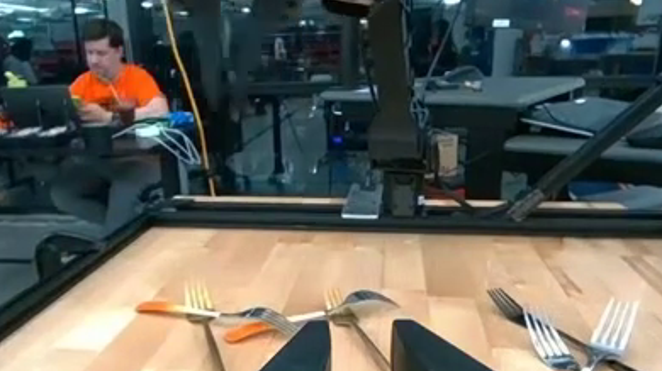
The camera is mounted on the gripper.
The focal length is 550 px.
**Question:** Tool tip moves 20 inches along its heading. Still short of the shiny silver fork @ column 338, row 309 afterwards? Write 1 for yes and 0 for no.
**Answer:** 0

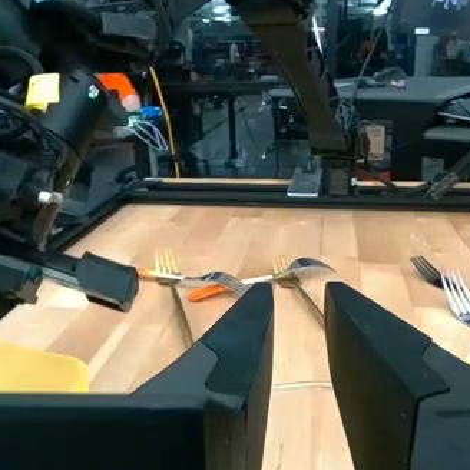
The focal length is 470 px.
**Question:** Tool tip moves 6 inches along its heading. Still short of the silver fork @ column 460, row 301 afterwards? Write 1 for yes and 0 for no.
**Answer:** 1

